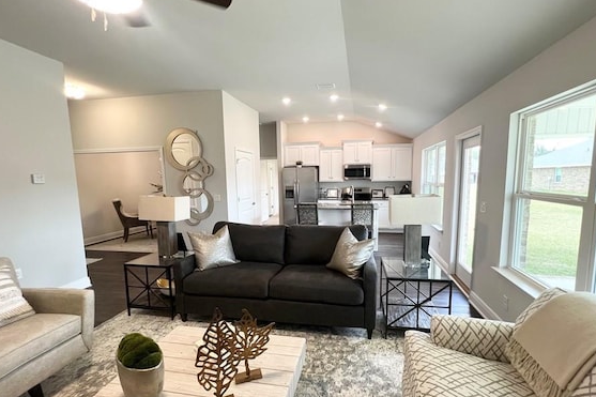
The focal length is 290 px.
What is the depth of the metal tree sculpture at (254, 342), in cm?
140.0
